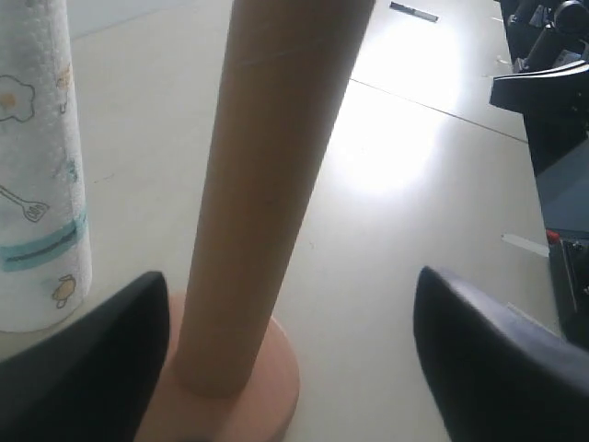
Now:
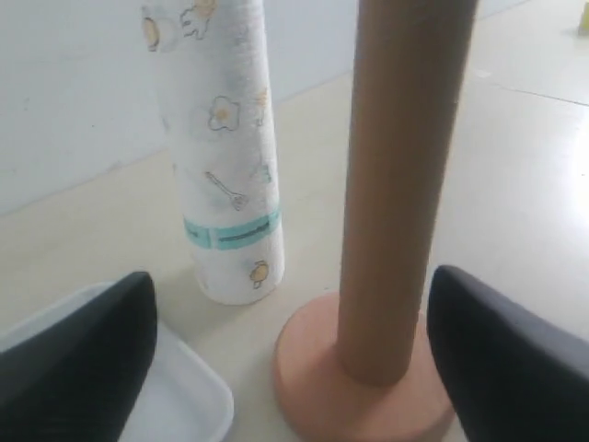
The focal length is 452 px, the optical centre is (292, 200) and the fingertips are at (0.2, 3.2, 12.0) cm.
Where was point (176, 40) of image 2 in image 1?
out of view
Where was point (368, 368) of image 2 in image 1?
[217, 383]
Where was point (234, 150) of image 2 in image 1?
[27, 147]
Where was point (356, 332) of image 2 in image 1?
[205, 353]
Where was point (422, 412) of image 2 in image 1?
[272, 410]
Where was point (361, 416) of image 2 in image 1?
[215, 433]
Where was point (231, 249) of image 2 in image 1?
[25, 269]
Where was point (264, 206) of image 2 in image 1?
[70, 211]
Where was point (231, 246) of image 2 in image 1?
[25, 266]
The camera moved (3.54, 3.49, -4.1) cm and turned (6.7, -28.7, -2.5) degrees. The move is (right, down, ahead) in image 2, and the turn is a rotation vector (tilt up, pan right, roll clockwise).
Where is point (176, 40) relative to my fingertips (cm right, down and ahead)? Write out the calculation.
Same point in image 1: out of view, so can't triangulate
Estimated depth ≈ 27.8 cm
Right of the camera = (x - centre x) · depth / focal length = (176 - 292) · 27.8 / 452 = -7.1 cm
Down from the camera = (y - centre y) · depth / focal length = (40 - 200) · 27.8 / 452 = -9.8 cm
From the fingertips = (right, down, depth) - fingertips = (-7.1, -9.8, 27.8) - (0.2, 3.2, 12.0) = (-7.3, -13.0, 15.8) cm
Between the fingers? no
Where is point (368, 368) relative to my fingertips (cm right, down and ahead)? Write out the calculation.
Same point in image 1: (217, 383)
Lens distortion: small
With the camera's turn undone = (217, 383) rotated by (-6.7, 28.7, 2.5) degrees = (442, 459)
Parallax in y = 459 - 368 = 91 px
Pixels from centre = 459 - 200 = 259 px
Depth = (focal length · move down - pixels from centre · move ahead) / parallax = (452 · 3.49 - 259 · (-4.1)) / 91 = (1577.48 - (-1061.9)) / 91 = 2639.38 / 91 = 29.0 cm
Right of the camera = (x - centre x) · depth / focal length = (368 - 292) · 29.0 / 452 = 4.9 cm
Down from the camera = (y - centre y) · depth / focal length = (368 - 200) · 29.0 / 452 = 10.8 cm
From the fingertips = (right, down, depth) - fingertips = (4.9, 10.8, 29.0) - (0.2, 3.2, 12.0) = (4.7, 7.6, 17.0) cm
Between the fingers? no
